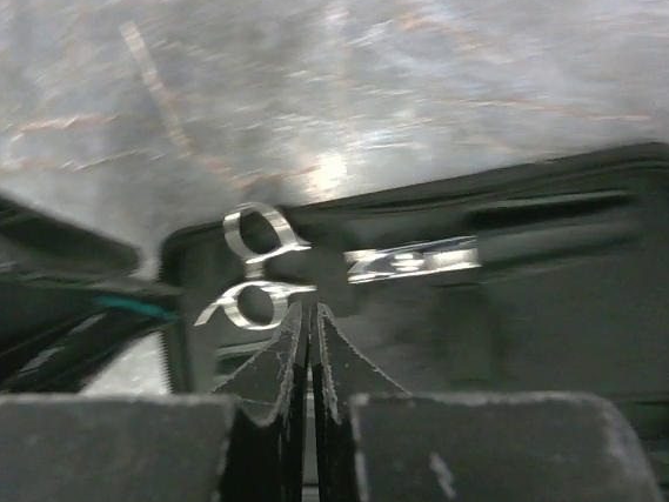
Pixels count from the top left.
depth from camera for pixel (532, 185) 17.7 centimetres.
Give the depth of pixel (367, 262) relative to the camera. 19.5 centimetres.
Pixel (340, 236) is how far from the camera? 19.6 centimetres.
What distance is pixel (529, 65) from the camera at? 17.2 centimetres.
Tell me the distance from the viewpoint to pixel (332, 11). 18.7 centimetres.
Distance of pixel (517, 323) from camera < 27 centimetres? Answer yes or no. Yes.
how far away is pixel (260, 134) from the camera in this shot 20.2 centimetres.
